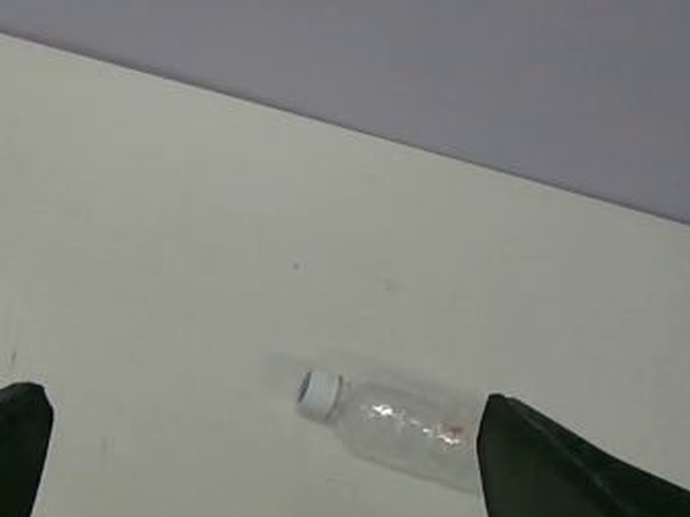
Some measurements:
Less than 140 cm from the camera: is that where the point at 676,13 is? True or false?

true

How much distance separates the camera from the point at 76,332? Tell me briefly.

The depth is 55.0 cm.

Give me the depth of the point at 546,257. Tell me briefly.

Roughly 73.6 cm.

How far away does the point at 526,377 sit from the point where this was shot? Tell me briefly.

It's roughly 67.4 cm from the lens.

